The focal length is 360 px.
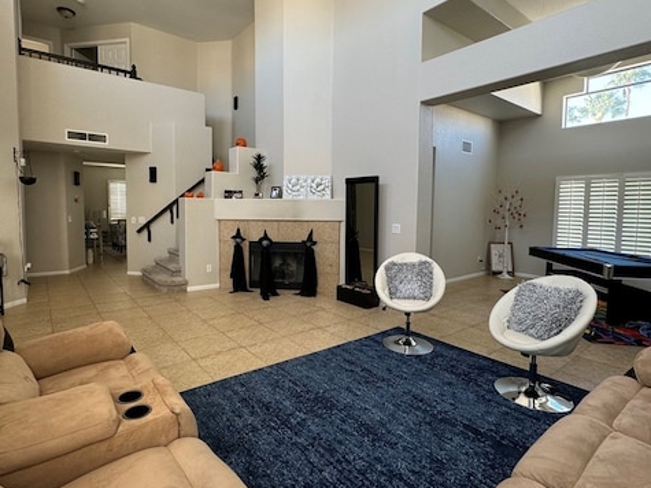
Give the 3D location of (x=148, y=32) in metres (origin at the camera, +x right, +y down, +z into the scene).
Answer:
(-4.10, -4.90, 7.74)

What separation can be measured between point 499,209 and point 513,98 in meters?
2.26

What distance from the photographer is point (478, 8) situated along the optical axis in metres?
4.68

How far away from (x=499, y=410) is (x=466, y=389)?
0.29 metres

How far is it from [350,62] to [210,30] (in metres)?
4.54

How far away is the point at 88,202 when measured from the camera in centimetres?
1032

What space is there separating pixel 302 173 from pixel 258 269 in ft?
5.86

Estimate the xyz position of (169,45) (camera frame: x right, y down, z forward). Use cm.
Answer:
(-377, -475, 808)

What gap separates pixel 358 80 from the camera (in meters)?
5.53

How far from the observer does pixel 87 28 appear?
7585 mm

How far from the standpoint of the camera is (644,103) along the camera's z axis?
20.1ft

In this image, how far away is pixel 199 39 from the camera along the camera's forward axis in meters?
8.44

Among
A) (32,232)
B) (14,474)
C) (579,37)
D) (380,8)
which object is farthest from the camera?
(32,232)

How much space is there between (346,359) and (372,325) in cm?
105

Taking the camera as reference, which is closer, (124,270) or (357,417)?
(357,417)

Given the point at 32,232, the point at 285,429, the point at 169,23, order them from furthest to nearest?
the point at 169,23 → the point at 32,232 → the point at 285,429

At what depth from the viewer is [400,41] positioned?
16.1 ft

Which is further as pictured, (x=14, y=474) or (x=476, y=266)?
(x=476, y=266)

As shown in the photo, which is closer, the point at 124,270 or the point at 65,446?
the point at 65,446

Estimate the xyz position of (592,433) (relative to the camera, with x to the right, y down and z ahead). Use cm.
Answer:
(111, 79, 167)

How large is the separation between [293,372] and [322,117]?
4.38 meters

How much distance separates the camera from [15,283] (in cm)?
467

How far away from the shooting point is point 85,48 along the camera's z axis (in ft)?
25.3
